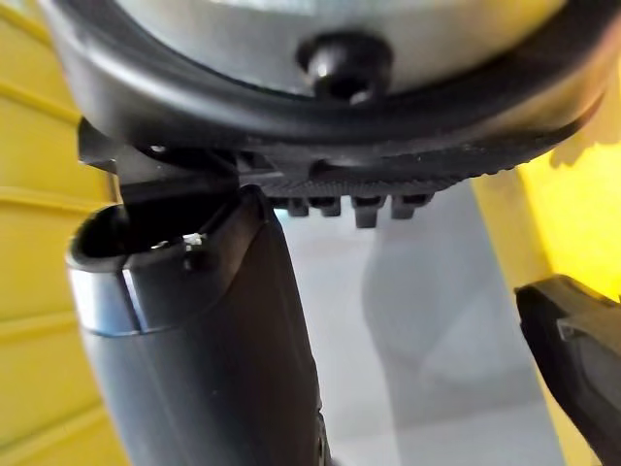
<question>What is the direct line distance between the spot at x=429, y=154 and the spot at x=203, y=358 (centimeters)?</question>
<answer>5.8</answer>
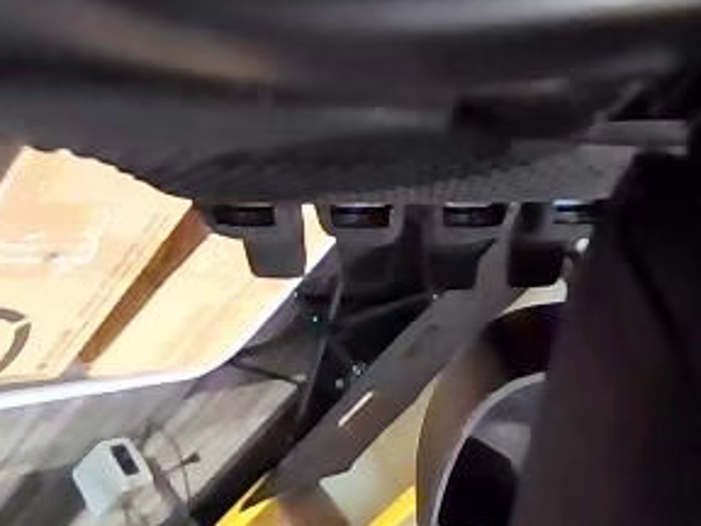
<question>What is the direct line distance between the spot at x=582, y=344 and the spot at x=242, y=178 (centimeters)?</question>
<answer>3.7</answer>
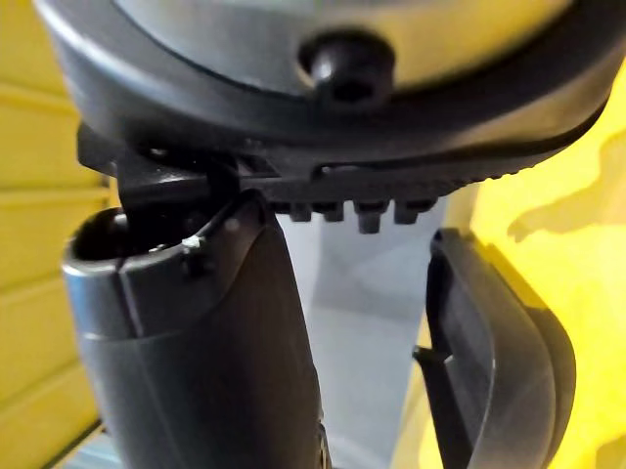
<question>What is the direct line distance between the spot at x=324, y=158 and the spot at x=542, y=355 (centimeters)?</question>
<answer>12.6</answer>
